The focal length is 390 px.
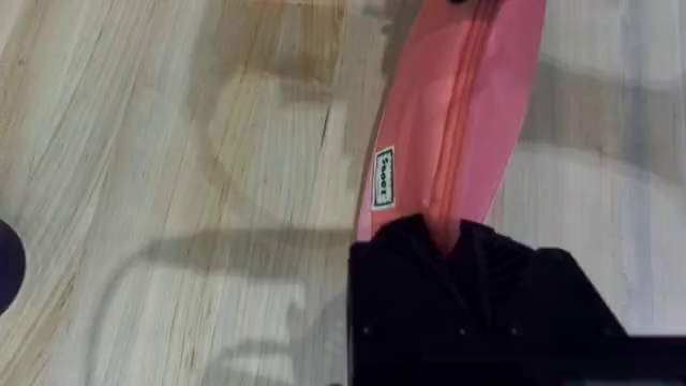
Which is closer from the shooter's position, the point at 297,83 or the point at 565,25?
the point at 297,83

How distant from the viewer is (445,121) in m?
0.19

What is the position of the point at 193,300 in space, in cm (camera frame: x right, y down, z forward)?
(-9.3, 6.6, 24.9)

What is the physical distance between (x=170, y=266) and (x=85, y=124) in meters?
0.12

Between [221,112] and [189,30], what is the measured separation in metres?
0.07

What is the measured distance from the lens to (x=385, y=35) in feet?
1.00

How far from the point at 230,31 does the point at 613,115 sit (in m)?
0.30

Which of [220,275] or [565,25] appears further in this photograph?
[565,25]

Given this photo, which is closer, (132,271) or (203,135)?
(132,271)

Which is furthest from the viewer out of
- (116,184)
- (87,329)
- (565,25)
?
(565,25)

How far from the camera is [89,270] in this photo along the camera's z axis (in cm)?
24.7

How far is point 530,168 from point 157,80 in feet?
0.92

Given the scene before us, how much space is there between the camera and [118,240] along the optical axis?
253 millimetres

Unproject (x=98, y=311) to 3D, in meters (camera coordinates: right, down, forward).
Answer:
(-0.151, 0.071, 0.243)

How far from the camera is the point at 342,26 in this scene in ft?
0.99

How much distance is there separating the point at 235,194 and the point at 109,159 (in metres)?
0.09

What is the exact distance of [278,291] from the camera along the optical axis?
0.837 ft

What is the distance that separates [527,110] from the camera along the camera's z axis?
30.0cm

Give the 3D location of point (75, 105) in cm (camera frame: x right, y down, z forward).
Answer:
(-18.3, -6.3, 26.9)

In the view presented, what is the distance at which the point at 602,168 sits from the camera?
29.7 centimetres

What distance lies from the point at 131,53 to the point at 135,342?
0.20 meters

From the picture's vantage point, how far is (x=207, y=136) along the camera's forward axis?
273mm

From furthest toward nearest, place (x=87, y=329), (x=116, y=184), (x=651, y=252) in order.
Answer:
(x=651, y=252) > (x=116, y=184) > (x=87, y=329)
